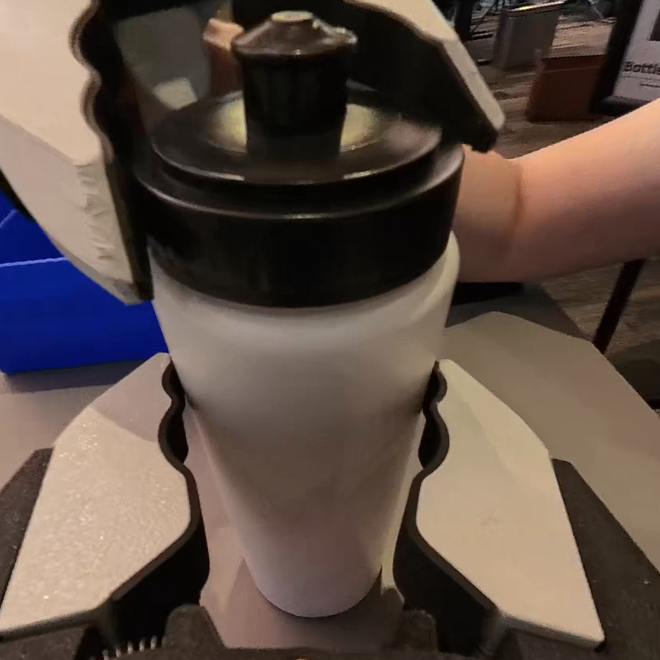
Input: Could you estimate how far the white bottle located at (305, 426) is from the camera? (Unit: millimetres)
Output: 93
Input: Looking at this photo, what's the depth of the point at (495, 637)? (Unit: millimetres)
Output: 57
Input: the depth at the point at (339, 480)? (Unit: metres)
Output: 0.11
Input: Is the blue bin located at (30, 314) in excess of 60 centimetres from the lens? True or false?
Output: False.
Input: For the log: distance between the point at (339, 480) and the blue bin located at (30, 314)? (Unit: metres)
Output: 0.29
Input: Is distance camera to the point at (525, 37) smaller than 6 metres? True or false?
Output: True.
